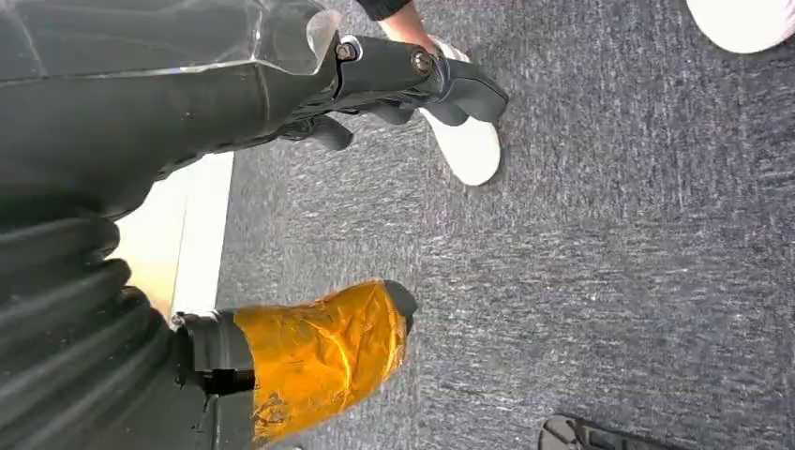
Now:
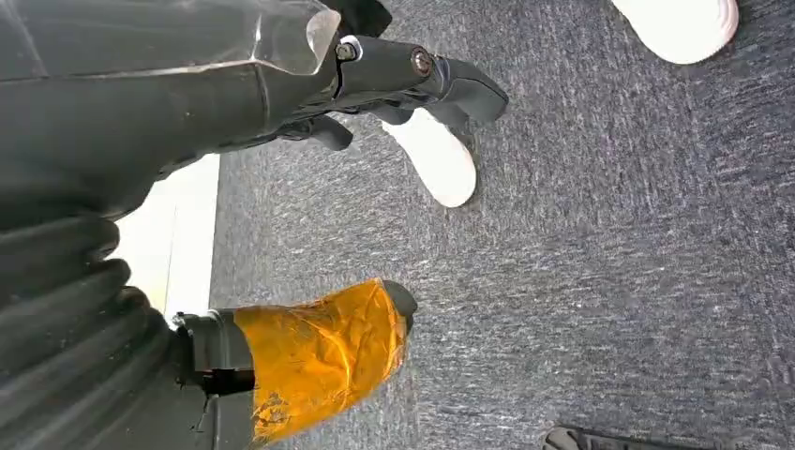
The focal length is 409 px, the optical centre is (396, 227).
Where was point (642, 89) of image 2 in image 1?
[690, 78]
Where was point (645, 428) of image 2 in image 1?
[646, 426]
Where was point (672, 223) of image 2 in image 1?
[702, 224]
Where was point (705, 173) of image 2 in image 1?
[746, 175]
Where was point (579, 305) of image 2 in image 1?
[593, 298]
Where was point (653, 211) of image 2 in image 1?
[684, 210]
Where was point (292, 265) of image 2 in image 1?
[306, 228]
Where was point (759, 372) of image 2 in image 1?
[773, 385]
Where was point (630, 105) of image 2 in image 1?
[674, 94]
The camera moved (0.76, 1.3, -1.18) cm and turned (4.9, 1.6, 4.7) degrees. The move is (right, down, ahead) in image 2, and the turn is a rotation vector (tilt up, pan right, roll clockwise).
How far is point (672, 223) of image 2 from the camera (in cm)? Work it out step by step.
In image 1: (702, 224)
Lens distortion: small
Corrected for the turn = (702, 224) rotated by (-4.9, -1.6, -4.7) degrees = (685, 235)
Parallax in x = 685 − 672 = 13 px
Pixels from centre = 685 − 396 = 289 px
Depth = (focal length × move right − pixels from centre × move ahead) / parallax = (409 × 0.76 − 289 × (-1.18)) / 13 = (310.84 − (-341.02)) / 13 = 651.86 / 13 = 50.1 cm
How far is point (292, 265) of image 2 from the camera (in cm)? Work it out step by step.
In image 1: (306, 228)
Lens distortion: small
Corrected for the turn = (306, 228) rotated by (-4.9, -1.6, -4.7) degrees = (295, 271)
Parallax in y = 271 − 265 = 6 px, too small to triangulate
Depth ≈ 93.4 cm
